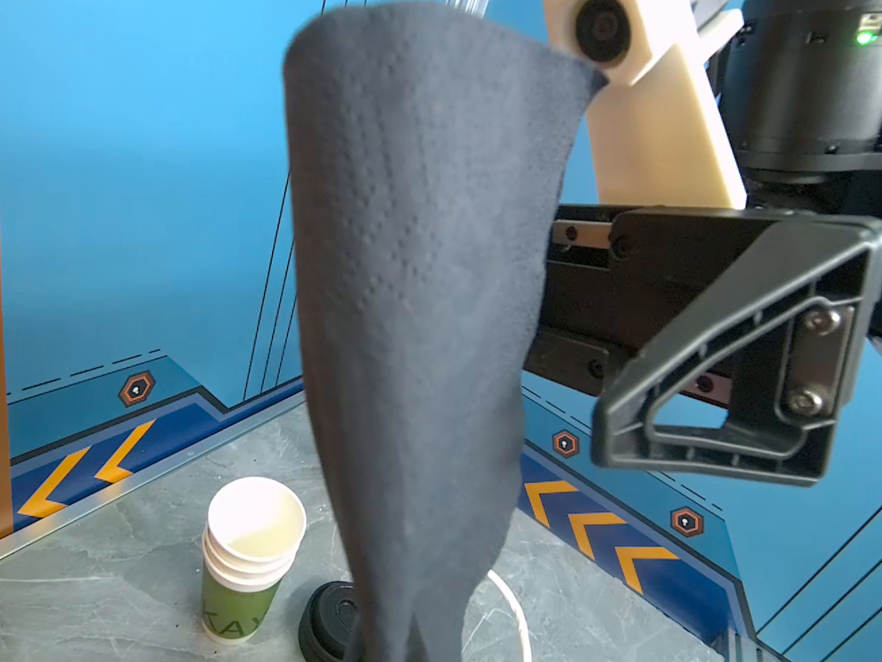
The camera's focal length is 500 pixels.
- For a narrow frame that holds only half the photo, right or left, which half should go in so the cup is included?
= left
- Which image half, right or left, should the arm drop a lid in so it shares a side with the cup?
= left
